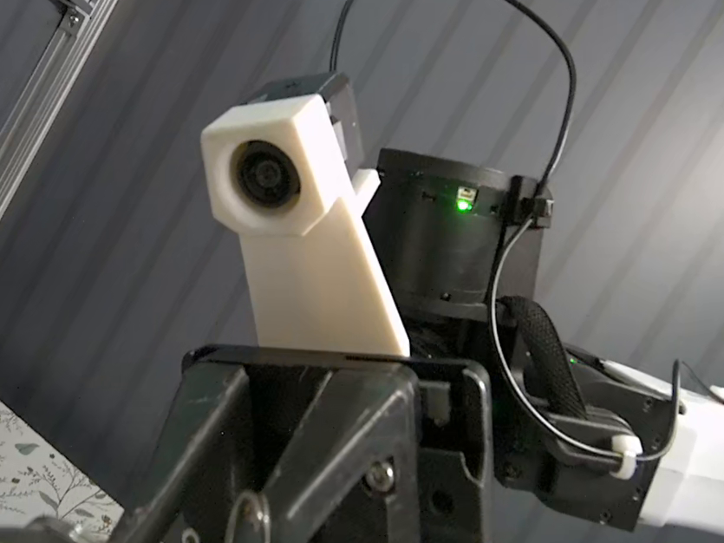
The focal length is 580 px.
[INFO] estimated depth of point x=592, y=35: 0.672 m.
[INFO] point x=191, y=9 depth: 0.680 m.
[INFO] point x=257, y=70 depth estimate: 0.681 m.
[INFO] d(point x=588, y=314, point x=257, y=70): 0.452 m.
